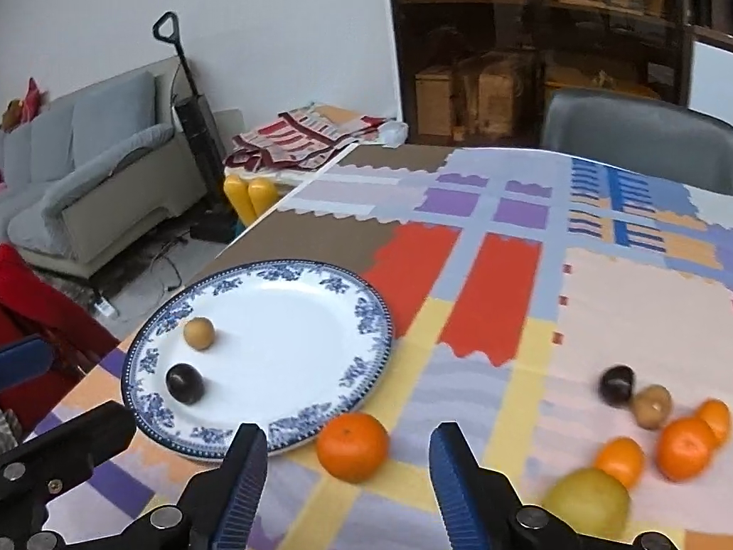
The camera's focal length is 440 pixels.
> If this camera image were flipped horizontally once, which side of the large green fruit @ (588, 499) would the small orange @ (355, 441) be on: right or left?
right
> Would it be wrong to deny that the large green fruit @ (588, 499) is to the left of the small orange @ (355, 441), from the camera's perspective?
no
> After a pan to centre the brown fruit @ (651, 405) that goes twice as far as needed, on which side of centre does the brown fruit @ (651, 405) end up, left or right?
left
